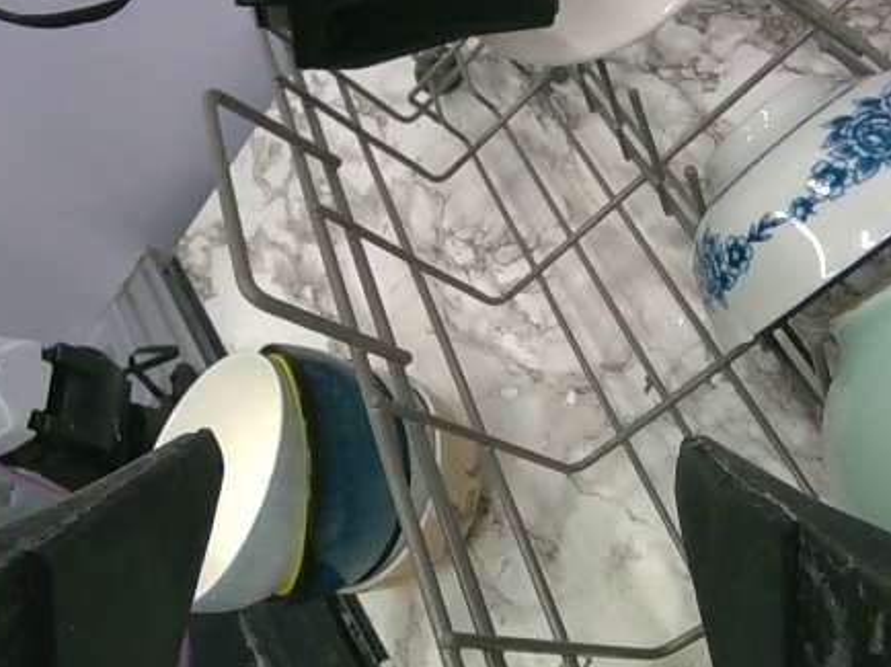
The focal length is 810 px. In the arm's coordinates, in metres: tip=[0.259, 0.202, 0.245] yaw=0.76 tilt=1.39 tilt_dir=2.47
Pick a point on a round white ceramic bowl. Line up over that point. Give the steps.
Round white ceramic bowl: pixel (859, 167)
Going straight down, the gripper lands at: (831, 610)
Offset right in the picture ~ 0.068 m
Offset up in the picture ~ 0.094 m
Picture right, in the arm's axes = (cos(yaw), sin(yaw)) = (cos(0.76), sin(0.76)) = (0.725, 0.689)
Picture up, in the arm's axes = (-sin(yaw), cos(yaw)) = (-0.689, 0.725)
Move = offset right * picture right + offset up * picture up = 0.068 * (0.725, 0.689) + 0.094 * (-0.689, 0.725) = (-0.015, 0.115) m
Goal = tip + move = (0.259, 0.202) + (-0.015, 0.115) = (0.244, 0.317) m
Length of the move = sqrt((-0.015)**2 + 0.115**2) = 0.116 m
Already lined up (within 0.02 m)? 0.116 >= 0.02, so no
